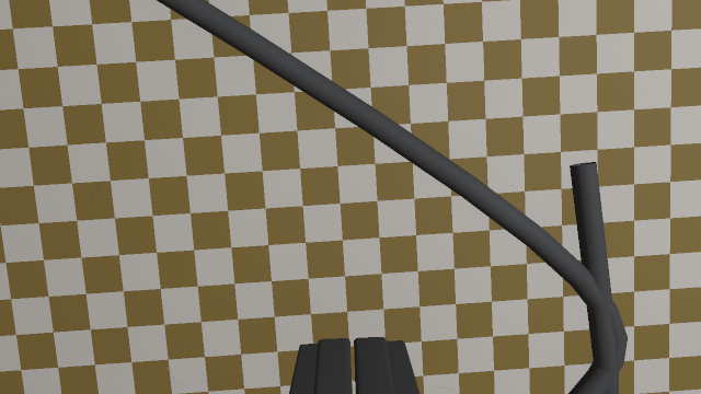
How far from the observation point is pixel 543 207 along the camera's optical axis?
4.01 inches

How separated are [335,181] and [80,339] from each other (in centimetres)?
7.5

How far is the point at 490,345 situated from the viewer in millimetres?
105

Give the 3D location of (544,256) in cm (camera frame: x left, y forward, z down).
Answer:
(-4.7, 9.8, 1.4)

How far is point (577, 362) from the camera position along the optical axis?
0.106 m

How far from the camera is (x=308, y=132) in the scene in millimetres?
99

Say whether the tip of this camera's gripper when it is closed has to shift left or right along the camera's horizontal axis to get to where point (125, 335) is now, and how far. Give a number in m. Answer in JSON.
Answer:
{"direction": "left", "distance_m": 0.057}

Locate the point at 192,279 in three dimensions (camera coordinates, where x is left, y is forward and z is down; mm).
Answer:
(39, 101, 21)

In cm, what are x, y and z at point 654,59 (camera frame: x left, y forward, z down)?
(-7.4, 9.9, -3.3)

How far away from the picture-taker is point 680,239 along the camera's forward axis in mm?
103

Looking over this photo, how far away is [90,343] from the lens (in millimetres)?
102

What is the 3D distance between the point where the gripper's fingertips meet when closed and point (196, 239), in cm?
5.0

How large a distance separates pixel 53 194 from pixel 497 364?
118mm

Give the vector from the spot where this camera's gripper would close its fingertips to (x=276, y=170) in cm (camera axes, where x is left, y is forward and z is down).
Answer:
(1.9, 0.9, -4.7)

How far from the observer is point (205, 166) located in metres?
0.099

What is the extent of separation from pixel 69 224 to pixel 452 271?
3.74 inches

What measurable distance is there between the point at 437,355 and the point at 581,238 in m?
0.046

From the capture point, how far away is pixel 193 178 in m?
0.099

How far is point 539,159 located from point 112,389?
12.2cm

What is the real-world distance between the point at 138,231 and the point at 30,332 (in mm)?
38

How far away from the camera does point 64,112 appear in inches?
3.82
